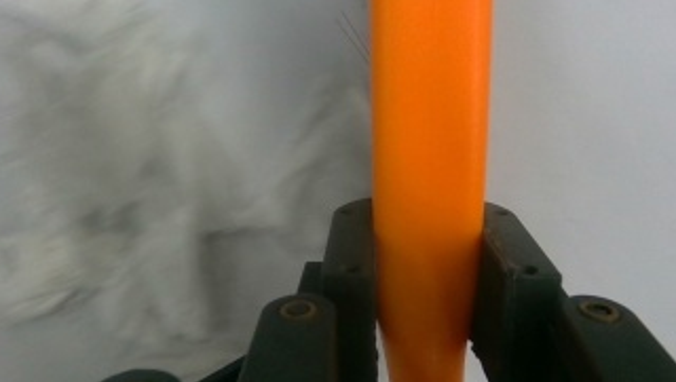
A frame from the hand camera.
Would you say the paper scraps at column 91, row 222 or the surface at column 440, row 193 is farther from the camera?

The paper scraps at column 91, row 222 sits farther back.

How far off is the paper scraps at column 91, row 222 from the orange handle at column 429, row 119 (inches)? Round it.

approx 4 in

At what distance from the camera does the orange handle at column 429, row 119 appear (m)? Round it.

It's roughly 0.08 m from the lens.

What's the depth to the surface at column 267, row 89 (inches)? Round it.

Its depth is about 6 in.

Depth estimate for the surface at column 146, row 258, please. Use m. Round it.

It's about 0.14 m away.

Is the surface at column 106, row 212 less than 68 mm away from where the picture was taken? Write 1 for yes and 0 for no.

0

